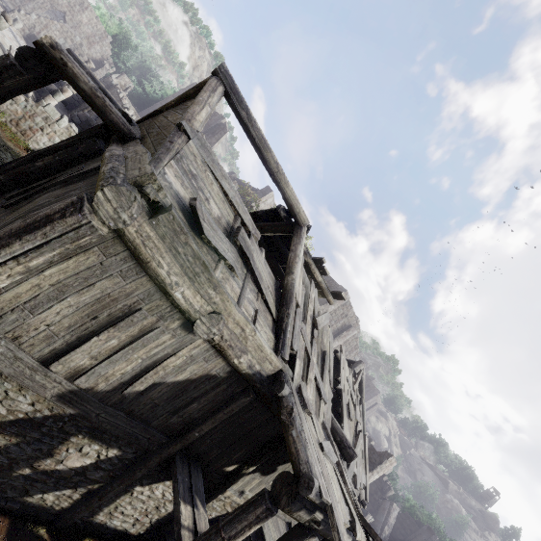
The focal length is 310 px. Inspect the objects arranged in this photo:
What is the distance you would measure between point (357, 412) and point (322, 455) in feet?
23.4

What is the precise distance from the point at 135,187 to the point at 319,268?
9.10m

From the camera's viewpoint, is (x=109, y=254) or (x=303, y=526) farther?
(x=303, y=526)

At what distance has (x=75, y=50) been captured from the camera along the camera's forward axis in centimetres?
2977

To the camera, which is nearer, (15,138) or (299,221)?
(299,221)

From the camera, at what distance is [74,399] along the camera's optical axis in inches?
201

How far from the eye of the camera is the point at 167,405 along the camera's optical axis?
20.2ft

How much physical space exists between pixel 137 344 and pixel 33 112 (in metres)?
17.0

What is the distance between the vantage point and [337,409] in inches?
425

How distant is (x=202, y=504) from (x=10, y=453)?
147 inches

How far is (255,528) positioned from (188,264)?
4.61m

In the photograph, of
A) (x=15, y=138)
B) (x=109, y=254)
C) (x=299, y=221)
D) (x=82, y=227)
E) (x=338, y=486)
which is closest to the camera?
(x=82, y=227)

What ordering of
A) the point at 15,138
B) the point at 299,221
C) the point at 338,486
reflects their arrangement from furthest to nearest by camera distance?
the point at 15,138
the point at 299,221
the point at 338,486

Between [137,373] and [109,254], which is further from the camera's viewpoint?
[137,373]

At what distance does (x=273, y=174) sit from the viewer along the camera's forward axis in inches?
370

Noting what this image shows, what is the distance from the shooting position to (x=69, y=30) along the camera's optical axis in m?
28.9

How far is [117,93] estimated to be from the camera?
25.3 m

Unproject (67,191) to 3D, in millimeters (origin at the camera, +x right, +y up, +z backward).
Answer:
(-3187, 1242, -4942)

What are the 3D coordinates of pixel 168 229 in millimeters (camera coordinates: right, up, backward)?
(-1508, 601, -4624)

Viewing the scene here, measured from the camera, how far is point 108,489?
20.9 feet

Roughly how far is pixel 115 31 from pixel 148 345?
48722mm

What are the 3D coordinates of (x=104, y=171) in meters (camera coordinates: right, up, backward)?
(-2.49, 1.47, -4.71)

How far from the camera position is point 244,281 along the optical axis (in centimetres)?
643
